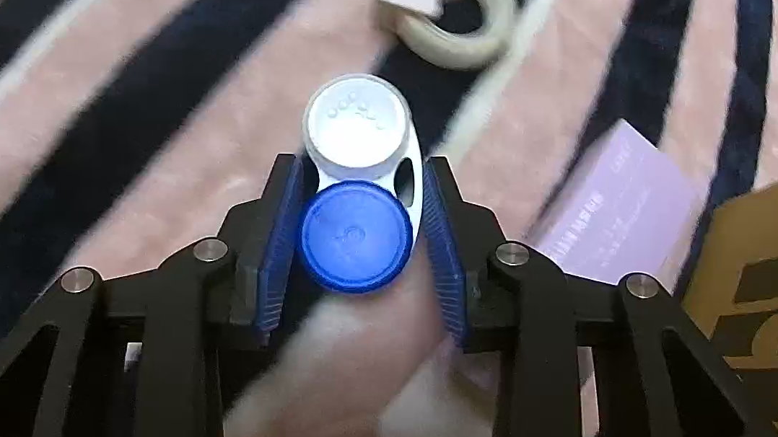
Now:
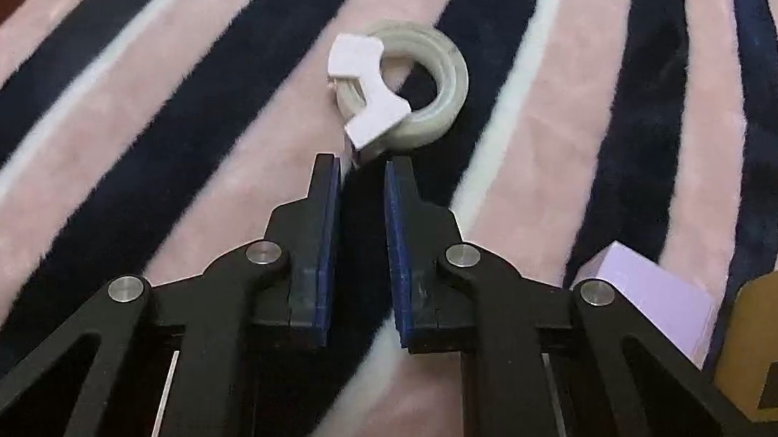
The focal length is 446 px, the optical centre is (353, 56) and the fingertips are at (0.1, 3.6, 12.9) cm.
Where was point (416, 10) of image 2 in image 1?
out of view
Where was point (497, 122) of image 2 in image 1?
[529, 11]
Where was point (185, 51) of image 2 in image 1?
out of view
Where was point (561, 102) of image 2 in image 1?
[584, 5]
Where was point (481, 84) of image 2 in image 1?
out of view
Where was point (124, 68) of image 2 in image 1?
out of view
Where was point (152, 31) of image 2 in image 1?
out of view
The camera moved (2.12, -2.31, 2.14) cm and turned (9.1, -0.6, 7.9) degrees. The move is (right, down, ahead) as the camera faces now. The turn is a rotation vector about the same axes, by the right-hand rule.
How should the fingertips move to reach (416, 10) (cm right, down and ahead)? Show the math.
Match in image 1: out of view, so can't triangulate
Estimated depth ≈ 16.4 cm
Right of the camera = (x − centre x) × depth ÷ focal length = (416 − 353) × 16.4 ÷ 446 = 2.3 cm
Down from the camera = (y − centre y) × depth ÷ focal length = (10 − 56) × 16.4 ÷ 446 = -1.7 cm
From the fingertips = (right, down, depth) − fingertips = (2.3, -1.7, 16.4) − (0.1, 3.6, 12.9) = (2.2, -5.3, 3.5) cm
Is that point where the fingertips would close? no
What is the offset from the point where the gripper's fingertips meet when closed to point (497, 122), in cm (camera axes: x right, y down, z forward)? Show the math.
Match in image 1: (529, 11)
Lens distortion: too large to triangulate
Estimated depth ≈ 13.7 cm
Right of the camera ≈ 4.6 cm
Down from the camera ≈ 2.1 cm
From the fingertips = (right, down, depth) − fingertips = (4.6, 2.1, 13.7) − (0.1, 3.6, 12.9) = (4.5, -1.5, 0.8) cm
Is that point where the fingertips would close? maybe
